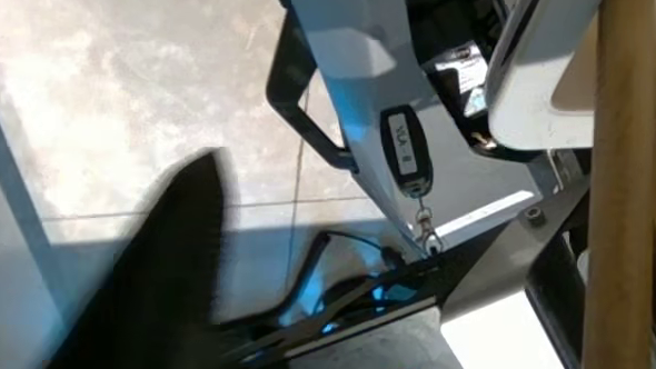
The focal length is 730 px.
Operator: the camera and pixel (257,145) less than 20 inches apart?
Robot: no
Operator: What's the depth to pixel (57,206)? Tell me briefly.
Robot: Looking through the camera, pixel (57,206) is about 41.4 inches away.
Operator: Quick one: pixel (250,102) or pixel (312,29), which is farther out from the camera? Tell me briefly.
Robot: Of the two, pixel (312,29) and pixel (250,102), the farther is pixel (250,102).
Operator: Which is further into the scene, pixel (46,318) or pixel (137,0)? Tell me briefly.
Robot: Of pixel (46,318) and pixel (137,0), the more remote from the camera is pixel (46,318).
Operator: What depth does the camera see pixel (125,218) at? Tell me briefly.
Robot: The camera sees pixel (125,218) at a depth of 42.8 inches.
Operator: Distance, pixel (57,206) to pixel (46,318)? Tell me briefly.
Robot: As the crow flies, pixel (57,206) to pixel (46,318) is 6.2 inches.
